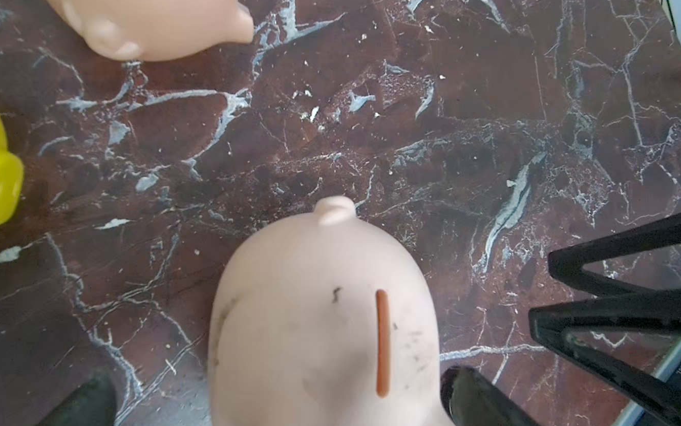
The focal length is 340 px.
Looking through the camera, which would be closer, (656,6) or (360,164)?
(360,164)

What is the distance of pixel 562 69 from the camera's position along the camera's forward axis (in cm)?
37.1

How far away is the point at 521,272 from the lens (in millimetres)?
308

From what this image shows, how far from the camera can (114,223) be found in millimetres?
173

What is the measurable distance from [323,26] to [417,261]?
0.578ft

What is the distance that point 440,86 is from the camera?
296mm

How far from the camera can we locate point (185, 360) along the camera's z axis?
184mm

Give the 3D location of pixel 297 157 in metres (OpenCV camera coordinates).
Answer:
(-0.030, -0.035, 0.229)

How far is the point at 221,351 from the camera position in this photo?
130mm

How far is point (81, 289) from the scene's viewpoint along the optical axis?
163mm

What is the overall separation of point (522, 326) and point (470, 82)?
0.19m

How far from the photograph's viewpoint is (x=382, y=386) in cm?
11.8

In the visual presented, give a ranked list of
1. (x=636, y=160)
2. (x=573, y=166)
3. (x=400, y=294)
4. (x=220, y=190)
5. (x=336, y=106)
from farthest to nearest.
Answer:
1. (x=636, y=160)
2. (x=573, y=166)
3. (x=336, y=106)
4. (x=220, y=190)
5. (x=400, y=294)

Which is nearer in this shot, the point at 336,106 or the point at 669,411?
the point at 669,411

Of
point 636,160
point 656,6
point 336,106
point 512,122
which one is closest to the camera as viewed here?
point 336,106

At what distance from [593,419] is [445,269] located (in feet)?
0.57

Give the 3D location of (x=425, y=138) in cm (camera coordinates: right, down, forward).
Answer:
(6.4, -5.5, 28.1)

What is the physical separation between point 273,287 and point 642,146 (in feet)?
1.46

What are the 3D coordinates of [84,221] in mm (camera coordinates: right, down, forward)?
(-138, 5, 167)

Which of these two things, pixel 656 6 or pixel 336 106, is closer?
pixel 336 106

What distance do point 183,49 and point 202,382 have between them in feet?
0.55

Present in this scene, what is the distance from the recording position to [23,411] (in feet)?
0.48

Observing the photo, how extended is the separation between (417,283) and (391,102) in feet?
0.53
